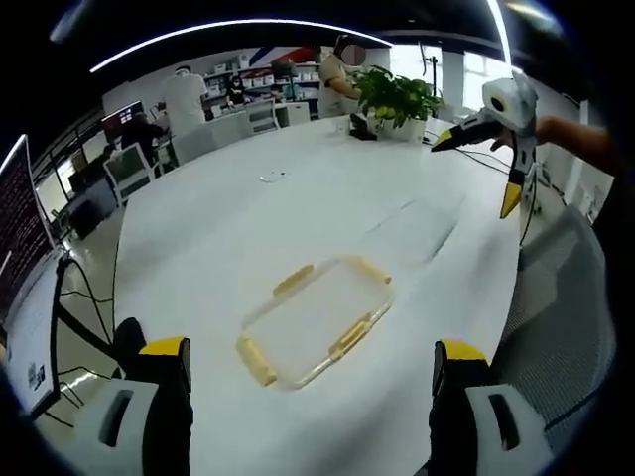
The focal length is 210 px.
Measured from the camera, the closer of point (281, 305) and point (230, 416) is point (230, 416).
From the lens, point (291, 348) is about 21 cm away.
Of the two, point (281, 160) and point (211, 283), the farther is point (281, 160).
The distance from point (281, 305) to point (281, 160) is 52 cm.
Seen from the camera, point (469, 207) lies at a depth of 39 cm.
From point (211, 283) to point (469, 207) it is 55 cm.
